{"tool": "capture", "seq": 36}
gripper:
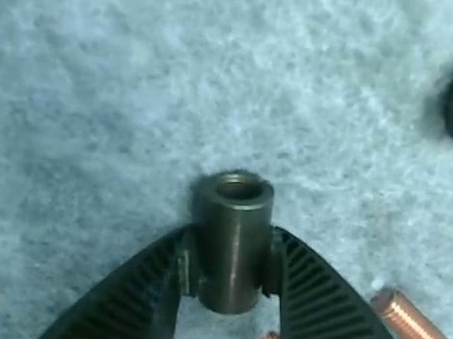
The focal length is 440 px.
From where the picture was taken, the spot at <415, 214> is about 4.6 inches away.
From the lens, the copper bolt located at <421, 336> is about 5.0 inches away.
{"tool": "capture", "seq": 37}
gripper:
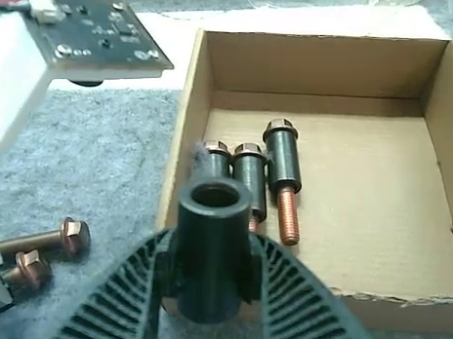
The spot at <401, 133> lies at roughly 10.6 inches from the camera.
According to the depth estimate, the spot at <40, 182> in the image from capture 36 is 4.6 inches from the camera.
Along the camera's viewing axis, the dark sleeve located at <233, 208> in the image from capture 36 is 4.0 inches out.
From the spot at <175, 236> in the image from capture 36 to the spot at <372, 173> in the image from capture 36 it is 2.1 inches.
